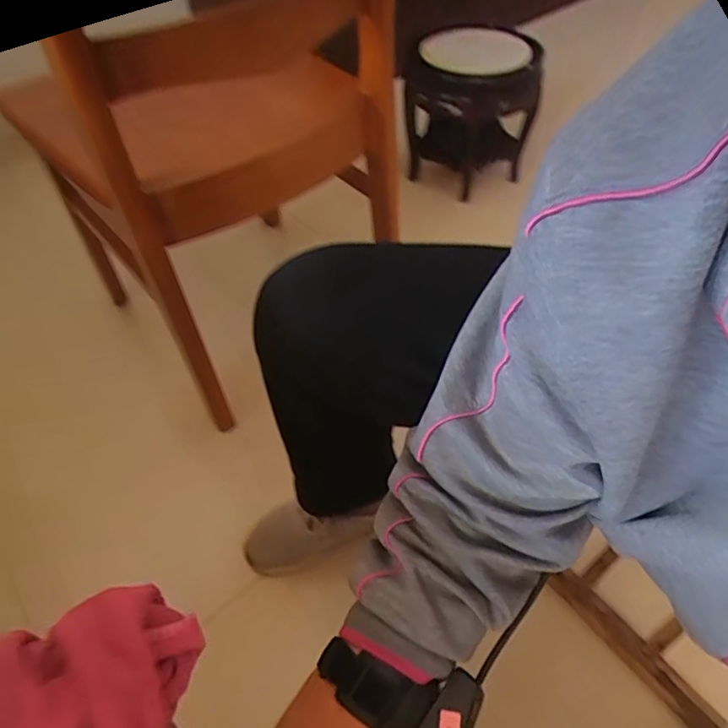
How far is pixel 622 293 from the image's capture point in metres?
0.20

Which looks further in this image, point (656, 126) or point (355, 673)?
point (355, 673)

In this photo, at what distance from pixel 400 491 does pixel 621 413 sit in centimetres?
19.3

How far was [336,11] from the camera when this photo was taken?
73.3 centimetres

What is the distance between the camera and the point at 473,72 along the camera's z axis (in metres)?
1.30

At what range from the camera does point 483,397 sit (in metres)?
0.34

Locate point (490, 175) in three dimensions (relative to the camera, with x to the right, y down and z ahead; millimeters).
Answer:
(327, -489, 1450)

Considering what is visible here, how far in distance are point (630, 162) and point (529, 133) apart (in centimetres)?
138.8

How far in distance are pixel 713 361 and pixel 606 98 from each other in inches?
4.27

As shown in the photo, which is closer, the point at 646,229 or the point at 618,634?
the point at 646,229

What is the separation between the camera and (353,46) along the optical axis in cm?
81.3

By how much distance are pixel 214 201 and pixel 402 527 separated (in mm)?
498

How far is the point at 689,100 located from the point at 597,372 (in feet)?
0.32

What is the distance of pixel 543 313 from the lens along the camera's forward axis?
21.8 cm

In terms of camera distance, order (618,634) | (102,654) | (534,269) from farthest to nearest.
(618,634)
(102,654)
(534,269)

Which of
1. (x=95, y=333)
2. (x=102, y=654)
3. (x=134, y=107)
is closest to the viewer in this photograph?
(x=102, y=654)

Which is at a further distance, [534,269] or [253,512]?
[253,512]

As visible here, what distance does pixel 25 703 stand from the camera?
0.21 metres

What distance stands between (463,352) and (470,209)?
1.19m

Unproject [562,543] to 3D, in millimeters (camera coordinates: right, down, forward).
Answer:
(120, 109, 339)

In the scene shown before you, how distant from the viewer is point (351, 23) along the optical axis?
777mm

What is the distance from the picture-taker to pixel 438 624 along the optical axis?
344 millimetres

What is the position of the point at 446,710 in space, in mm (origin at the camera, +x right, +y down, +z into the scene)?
(50, 212, 343)
